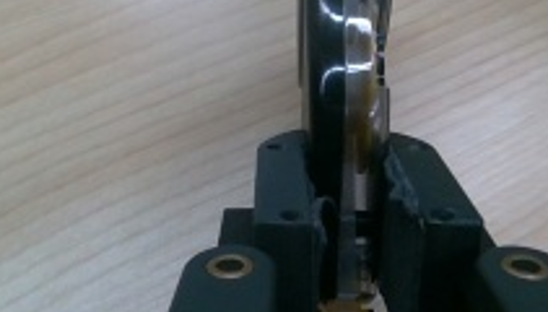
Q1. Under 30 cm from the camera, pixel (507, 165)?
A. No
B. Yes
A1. B.

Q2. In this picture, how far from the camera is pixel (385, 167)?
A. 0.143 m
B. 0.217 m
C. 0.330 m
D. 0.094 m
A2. D.

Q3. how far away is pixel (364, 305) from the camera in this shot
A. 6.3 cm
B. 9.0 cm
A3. B.

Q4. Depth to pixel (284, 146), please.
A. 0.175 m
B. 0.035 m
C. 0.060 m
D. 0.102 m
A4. D.

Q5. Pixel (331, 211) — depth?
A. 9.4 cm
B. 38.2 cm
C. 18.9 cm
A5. A.

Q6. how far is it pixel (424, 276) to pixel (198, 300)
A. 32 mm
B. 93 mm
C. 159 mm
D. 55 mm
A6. A.

